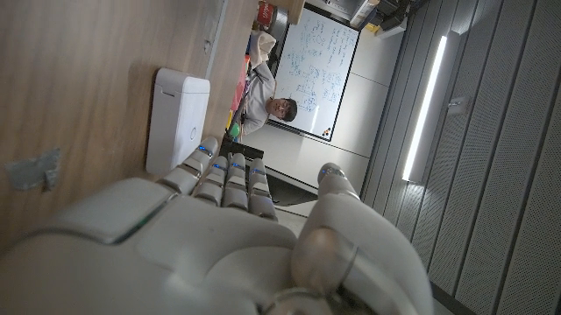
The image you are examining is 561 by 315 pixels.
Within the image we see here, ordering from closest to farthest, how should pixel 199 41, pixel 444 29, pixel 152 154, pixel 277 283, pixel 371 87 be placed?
pixel 277 283, pixel 152 154, pixel 199 41, pixel 444 29, pixel 371 87

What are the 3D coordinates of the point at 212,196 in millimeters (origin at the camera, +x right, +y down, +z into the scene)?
(-35, 17, 106)

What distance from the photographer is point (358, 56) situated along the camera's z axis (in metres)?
2.231

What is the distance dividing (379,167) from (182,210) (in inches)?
95.16

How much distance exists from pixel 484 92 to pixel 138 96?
1983mm

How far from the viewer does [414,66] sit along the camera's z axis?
2.037 meters

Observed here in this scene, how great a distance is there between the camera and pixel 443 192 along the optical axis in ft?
4.717

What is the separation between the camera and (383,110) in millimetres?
2323

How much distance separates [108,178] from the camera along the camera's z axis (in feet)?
0.487

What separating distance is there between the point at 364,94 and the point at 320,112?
641 mm

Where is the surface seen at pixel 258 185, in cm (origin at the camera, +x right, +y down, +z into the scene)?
(-1.2, 1.4, 13.0)

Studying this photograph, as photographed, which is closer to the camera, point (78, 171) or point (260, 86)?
point (78, 171)

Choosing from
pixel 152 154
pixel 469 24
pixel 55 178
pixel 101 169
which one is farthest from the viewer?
pixel 469 24

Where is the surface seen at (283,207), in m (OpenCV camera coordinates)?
(0.083, 0.510, 2.344)

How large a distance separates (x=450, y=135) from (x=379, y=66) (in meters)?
1.166

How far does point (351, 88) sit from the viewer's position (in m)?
2.243

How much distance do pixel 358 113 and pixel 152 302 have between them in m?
2.502

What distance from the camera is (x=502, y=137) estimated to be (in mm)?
1178

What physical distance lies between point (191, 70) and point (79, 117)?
0.496 ft

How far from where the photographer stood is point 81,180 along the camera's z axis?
12.5 cm

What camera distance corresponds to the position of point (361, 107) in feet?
7.475

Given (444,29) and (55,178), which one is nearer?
(55,178)
